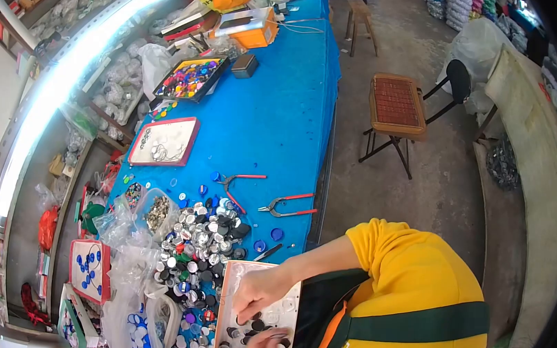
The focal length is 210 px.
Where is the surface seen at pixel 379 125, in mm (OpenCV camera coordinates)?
(400, -189, 749)

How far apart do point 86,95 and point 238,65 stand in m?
1.373

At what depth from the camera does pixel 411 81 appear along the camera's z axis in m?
0.776

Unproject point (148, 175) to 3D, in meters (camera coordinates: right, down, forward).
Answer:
(-0.497, 0.003, 0.710)

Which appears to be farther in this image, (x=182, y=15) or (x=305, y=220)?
(x=182, y=15)

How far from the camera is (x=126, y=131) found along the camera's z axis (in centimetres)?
146.0

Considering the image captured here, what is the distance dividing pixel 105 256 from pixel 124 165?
46.4 centimetres

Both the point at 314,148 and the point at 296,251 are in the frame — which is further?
the point at 314,148

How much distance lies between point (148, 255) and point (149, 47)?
5.405ft

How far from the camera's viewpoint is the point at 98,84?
111.2 cm

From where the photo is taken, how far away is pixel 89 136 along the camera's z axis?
1061 mm

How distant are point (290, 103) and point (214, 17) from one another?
0.727m

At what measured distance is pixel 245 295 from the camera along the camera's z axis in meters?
0.276

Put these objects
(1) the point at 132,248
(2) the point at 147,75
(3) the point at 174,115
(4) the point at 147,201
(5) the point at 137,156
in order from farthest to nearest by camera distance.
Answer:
(2) the point at 147,75, (3) the point at 174,115, (5) the point at 137,156, (4) the point at 147,201, (1) the point at 132,248

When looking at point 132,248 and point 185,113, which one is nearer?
point 132,248

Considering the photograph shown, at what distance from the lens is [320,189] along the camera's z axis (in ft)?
3.503

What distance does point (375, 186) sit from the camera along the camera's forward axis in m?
1.065

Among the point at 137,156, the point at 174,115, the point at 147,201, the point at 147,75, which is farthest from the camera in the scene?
the point at 147,75

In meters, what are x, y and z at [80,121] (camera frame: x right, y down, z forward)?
(-1.384, -0.391, 0.977)

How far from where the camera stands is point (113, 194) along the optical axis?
0.726m

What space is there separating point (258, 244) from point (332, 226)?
0.646 m

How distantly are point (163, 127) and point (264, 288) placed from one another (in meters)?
0.788

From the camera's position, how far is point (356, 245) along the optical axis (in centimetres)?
32.6
